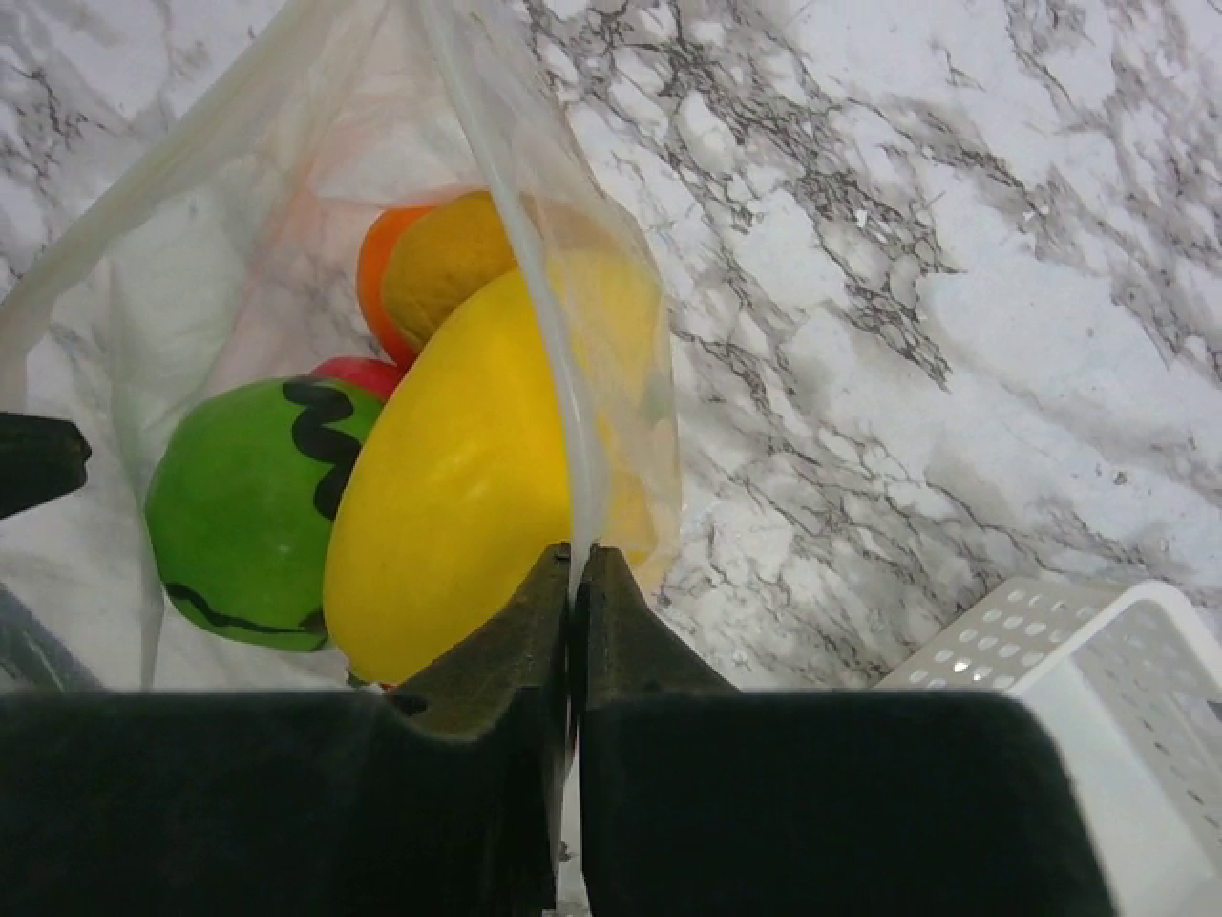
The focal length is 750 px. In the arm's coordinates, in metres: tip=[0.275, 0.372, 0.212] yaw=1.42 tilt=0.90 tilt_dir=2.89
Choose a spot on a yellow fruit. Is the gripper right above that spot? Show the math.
Yellow fruit: at (449, 516)
Going straight down, the gripper lands at: (557, 519)
Offset right in the picture ≈ -0.029 m
Offset up in the picture ≈ 0.009 m
Picture right, in the arm's axes = (cos(yaw), sin(yaw)) = (cos(1.42), sin(1.42)) = (0.150, 0.989)
Picture up, in the arm's axes = (-sin(yaw), cos(yaw)) = (-0.989, 0.150)
Move = offset right × picture right + offset up × picture up = -0.029 × (0.150, 0.989) + 0.009 × (-0.989, 0.150) = (-0.013, -0.027) m
Target = tip + move = (0.275, 0.372) + (-0.013, -0.027) = (0.262, 0.345) m
Distance to move = √((-0.013)² + (-0.027)²) = 0.030 m
Lined up (within 0.02 m)? 0.030 ≥ 0.02, so no
